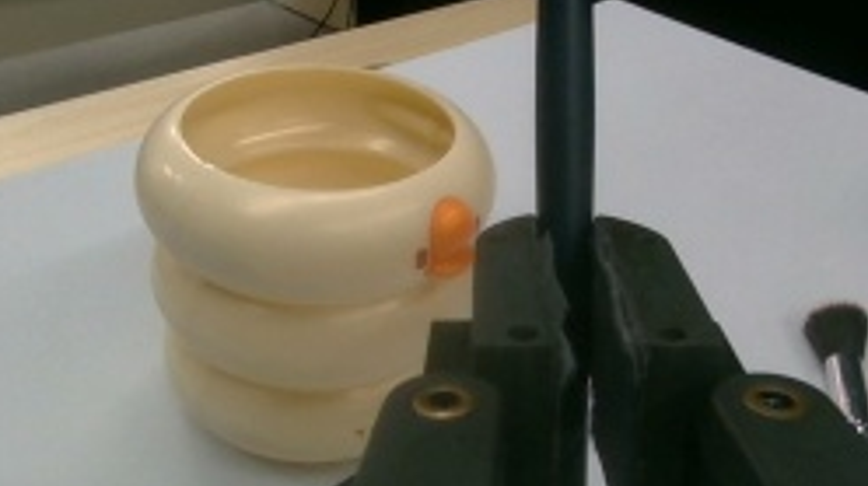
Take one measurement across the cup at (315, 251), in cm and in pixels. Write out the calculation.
Actual size ≈ 12.6 cm
Endpoints: (315, 68), (315, 463)
Size in pixels = 463 − 68 = 395 px
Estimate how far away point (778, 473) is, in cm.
6.0
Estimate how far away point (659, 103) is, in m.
0.50
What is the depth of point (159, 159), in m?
0.20
